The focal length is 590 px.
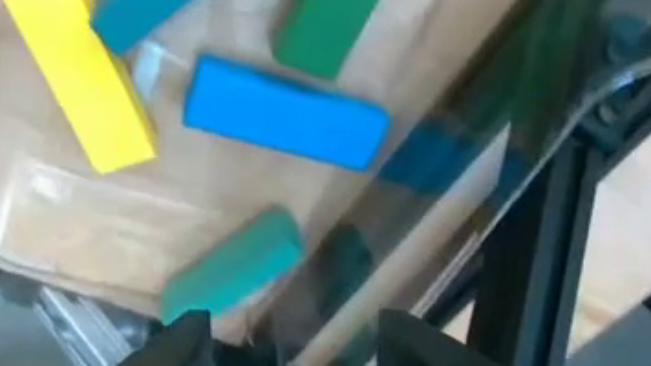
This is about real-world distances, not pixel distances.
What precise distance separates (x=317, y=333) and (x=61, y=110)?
0.163 m

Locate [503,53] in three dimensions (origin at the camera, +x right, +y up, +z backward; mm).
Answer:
(65, 48, -239)

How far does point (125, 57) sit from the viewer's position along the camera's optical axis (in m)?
0.216

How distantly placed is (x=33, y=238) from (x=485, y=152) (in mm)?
199

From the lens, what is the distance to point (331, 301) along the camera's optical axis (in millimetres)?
288

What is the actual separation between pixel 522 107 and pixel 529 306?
8.1cm

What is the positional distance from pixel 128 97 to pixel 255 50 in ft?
0.166

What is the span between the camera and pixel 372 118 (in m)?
0.232

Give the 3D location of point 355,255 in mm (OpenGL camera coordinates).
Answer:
(13, -34, -279)

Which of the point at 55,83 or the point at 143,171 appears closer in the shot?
the point at 55,83

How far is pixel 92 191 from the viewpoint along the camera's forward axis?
0.248 meters

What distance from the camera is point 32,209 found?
0.247m

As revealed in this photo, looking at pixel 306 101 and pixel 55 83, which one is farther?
pixel 306 101

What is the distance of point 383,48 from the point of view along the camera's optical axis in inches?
9.32

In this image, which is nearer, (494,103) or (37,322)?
(494,103)

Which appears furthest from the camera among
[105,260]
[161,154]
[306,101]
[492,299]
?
[105,260]

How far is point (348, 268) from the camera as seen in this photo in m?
0.281

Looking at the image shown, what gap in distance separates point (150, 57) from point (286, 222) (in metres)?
0.094

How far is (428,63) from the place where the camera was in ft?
0.798

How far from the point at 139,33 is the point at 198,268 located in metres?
0.123

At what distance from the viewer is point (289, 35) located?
209mm

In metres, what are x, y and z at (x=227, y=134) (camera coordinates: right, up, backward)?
(-0.037, 0.018, -0.223)

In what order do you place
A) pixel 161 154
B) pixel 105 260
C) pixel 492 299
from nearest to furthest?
1. pixel 492 299
2. pixel 161 154
3. pixel 105 260
